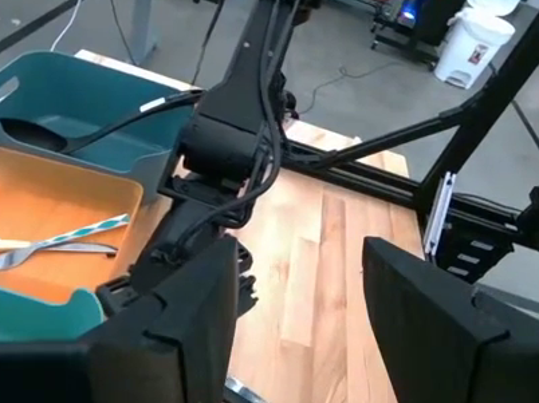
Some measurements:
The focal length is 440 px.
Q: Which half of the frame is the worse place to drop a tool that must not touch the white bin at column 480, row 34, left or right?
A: right
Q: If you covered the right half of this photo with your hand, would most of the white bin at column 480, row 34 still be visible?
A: no
